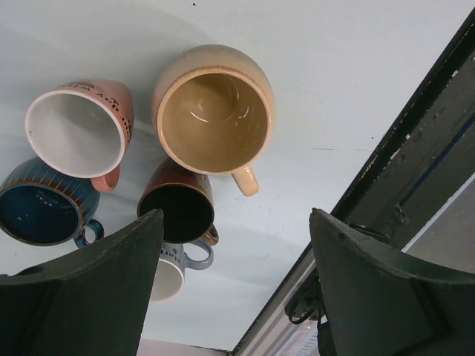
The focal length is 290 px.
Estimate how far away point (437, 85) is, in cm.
31.1
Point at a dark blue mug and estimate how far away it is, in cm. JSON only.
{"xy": [48, 207], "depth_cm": 31.8}
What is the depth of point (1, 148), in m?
0.295
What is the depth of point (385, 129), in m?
0.330
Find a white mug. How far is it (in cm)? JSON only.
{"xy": [168, 282], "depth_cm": 30.8}
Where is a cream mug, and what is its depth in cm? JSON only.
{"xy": [213, 107], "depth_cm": 29.1}
